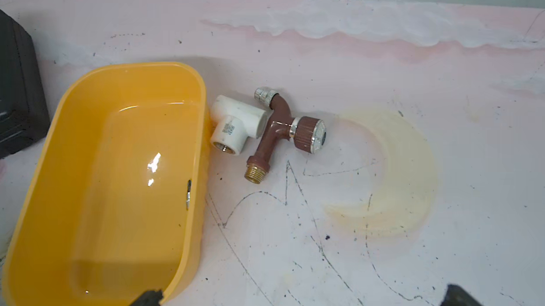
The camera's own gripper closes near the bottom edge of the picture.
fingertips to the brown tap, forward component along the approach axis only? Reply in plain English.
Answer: 0.238 metres in the pointing direction.
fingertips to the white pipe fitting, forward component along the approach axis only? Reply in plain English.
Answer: 0.252 metres in the pointing direction.
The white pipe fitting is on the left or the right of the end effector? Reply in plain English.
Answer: That's left.
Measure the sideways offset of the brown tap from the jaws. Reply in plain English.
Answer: 0.007 metres to the right, approximately.
